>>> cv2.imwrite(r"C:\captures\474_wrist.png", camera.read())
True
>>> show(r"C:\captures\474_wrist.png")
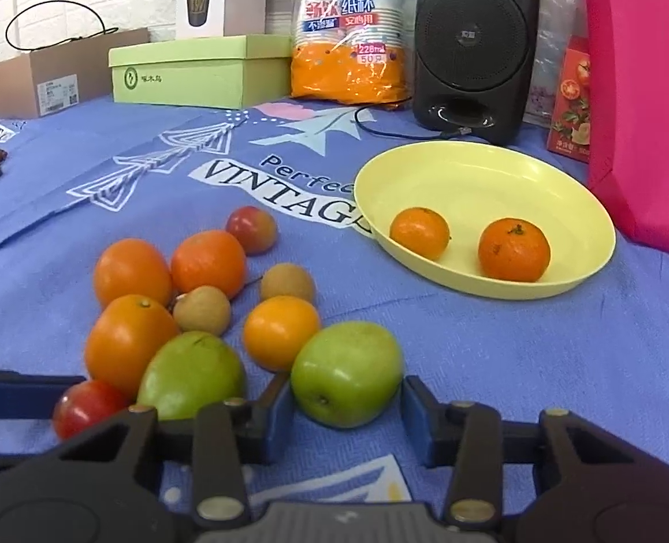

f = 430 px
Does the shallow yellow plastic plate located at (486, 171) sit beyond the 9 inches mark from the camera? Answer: Yes.
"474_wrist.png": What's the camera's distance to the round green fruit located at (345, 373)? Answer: Looks like 5.0 inches.
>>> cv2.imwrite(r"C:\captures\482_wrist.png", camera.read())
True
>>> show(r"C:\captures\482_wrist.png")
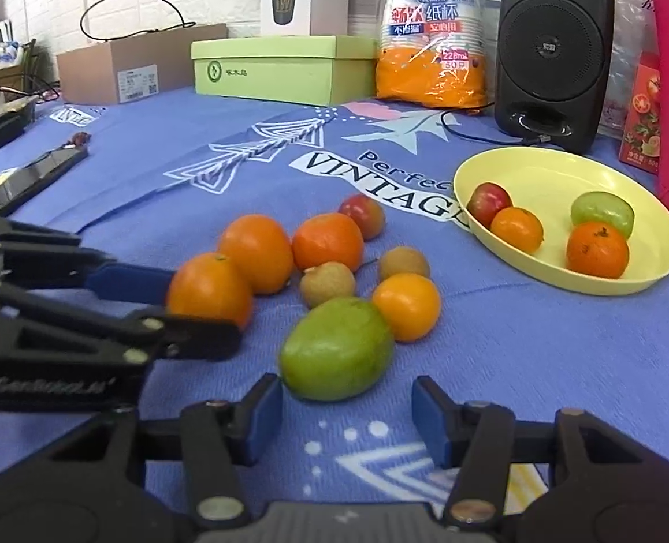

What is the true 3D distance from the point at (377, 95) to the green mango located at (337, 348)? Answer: Somewhere around 18.5 inches.
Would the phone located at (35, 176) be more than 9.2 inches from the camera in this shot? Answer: Yes.
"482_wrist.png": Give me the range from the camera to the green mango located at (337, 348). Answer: About 6.1 inches from the camera.
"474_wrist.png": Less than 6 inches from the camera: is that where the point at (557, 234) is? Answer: No.
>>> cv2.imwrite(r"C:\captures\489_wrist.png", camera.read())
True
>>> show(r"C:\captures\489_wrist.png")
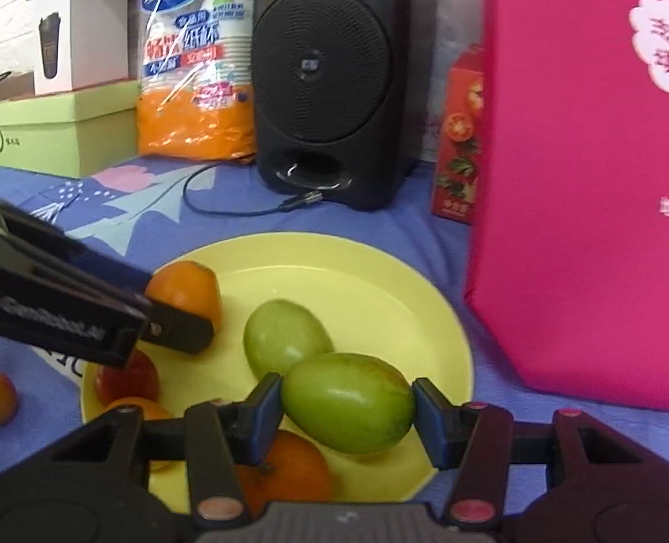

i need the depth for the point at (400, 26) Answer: Close to 10.1 inches.
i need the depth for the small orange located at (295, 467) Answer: 5.1 inches.
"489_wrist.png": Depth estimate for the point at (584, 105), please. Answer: It's 6.4 inches away.
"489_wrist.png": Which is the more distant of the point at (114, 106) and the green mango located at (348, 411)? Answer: The more distant is the point at (114, 106).
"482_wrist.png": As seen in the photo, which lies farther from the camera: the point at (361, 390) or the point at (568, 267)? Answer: I think the point at (568, 267).
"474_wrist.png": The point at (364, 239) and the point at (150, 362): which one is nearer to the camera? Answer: the point at (150, 362)
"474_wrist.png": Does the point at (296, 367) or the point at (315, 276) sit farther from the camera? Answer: The point at (315, 276) sits farther back.
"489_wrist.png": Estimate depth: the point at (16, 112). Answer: 15.6 inches or so.
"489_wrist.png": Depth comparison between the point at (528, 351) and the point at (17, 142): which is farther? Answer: Farther: the point at (17, 142)
